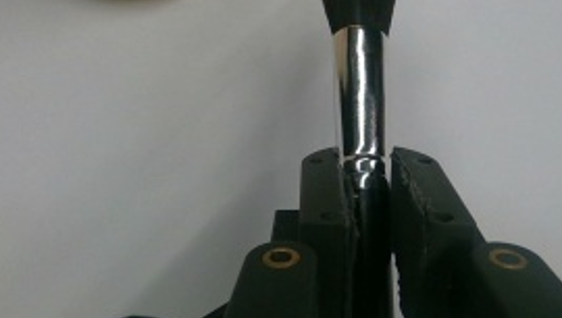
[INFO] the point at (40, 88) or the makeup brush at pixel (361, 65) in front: The makeup brush at pixel (361, 65)
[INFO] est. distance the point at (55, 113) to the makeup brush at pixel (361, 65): 12.9 cm
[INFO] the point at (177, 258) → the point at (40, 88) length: 8.7 cm
